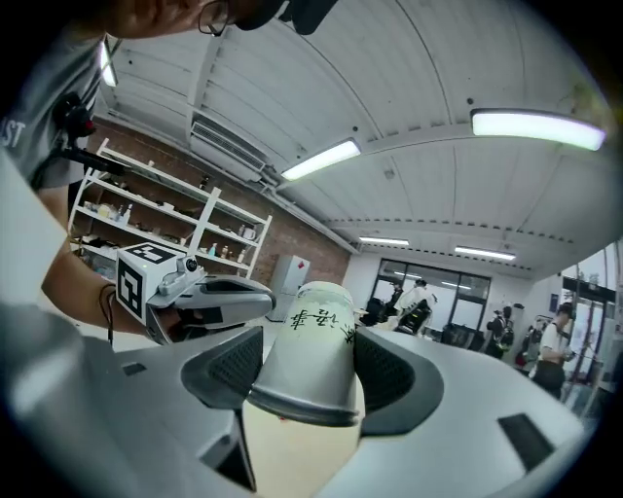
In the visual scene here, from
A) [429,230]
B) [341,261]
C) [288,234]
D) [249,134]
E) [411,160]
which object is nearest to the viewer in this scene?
[411,160]

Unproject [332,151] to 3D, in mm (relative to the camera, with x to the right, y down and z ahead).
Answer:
(242, -1121, 1427)

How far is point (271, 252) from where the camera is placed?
3511 mm

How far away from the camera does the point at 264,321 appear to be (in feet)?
9.79

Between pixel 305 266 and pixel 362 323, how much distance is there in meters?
2.96

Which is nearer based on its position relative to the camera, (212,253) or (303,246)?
(212,253)

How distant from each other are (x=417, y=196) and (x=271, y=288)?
3548mm

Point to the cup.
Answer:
(314, 335)

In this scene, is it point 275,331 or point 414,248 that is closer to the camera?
point 275,331

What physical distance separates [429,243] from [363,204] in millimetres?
2328

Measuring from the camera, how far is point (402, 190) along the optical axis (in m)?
2.09

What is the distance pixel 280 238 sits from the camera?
3.64m

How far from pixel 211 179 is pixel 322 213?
2.94 meters

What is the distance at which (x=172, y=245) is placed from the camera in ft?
5.41

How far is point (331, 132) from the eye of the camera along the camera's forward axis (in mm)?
1548

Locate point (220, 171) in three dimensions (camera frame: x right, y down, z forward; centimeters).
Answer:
(-174.6, -158.1, 239.6)

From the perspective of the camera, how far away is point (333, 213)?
3.98 meters

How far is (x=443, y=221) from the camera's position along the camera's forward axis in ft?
7.56
